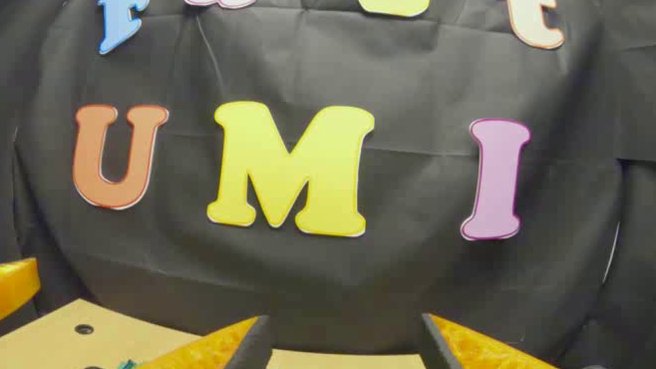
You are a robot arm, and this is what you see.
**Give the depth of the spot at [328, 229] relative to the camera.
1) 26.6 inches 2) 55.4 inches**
1) 26.6 inches

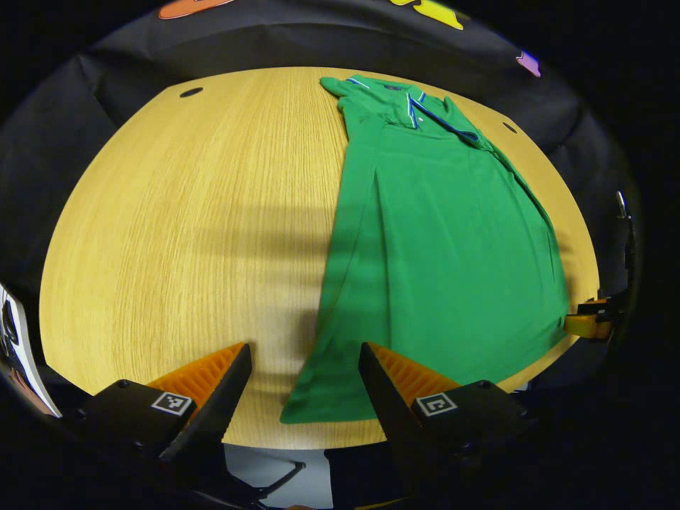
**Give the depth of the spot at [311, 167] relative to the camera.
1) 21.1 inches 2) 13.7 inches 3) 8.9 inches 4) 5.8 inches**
3) 8.9 inches

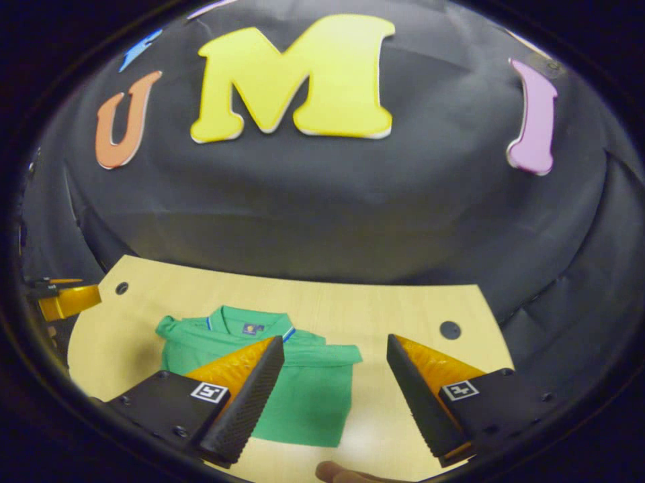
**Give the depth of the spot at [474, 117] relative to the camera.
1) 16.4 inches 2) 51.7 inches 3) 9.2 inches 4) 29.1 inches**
3) 9.2 inches

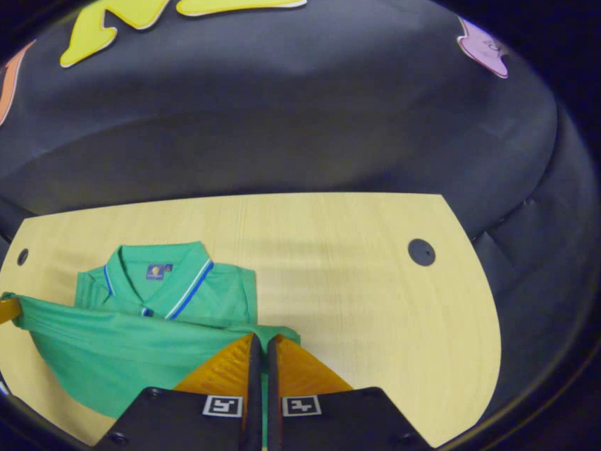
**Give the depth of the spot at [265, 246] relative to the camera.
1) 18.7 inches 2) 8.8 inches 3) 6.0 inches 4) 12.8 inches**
4) 12.8 inches

